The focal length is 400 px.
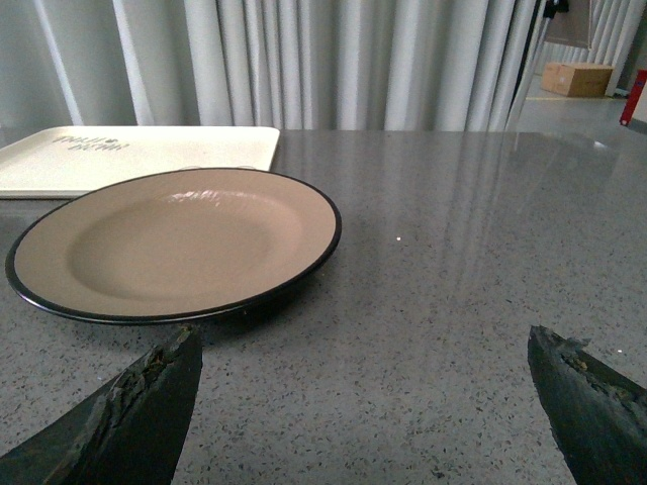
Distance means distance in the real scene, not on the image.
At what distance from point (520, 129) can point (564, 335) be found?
1.968 ft

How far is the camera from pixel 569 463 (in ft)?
0.282

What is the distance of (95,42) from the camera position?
2.170 feet

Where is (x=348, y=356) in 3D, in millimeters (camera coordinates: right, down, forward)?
(15, 67, 249)

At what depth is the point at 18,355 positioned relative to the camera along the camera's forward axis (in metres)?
0.247

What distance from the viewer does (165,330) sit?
0.266 metres

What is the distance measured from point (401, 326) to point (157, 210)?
234 millimetres

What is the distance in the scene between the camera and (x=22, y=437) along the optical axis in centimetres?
20.0

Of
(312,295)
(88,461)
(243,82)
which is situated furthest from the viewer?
(243,82)

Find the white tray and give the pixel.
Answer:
(132, 161)

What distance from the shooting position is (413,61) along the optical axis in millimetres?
662

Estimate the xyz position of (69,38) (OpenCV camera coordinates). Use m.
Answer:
(-0.407, -0.334, 0.637)

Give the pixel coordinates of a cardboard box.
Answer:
[576, 80]

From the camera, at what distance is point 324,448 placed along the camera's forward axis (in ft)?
0.642

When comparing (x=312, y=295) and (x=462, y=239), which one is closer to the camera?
(x=312, y=295)

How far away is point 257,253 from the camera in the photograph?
31.3cm

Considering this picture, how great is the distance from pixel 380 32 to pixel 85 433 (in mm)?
726

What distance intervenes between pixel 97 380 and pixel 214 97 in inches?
22.21

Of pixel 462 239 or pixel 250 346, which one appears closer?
pixel 250 346

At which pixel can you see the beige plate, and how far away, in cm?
(171, 243), 32.3 cm
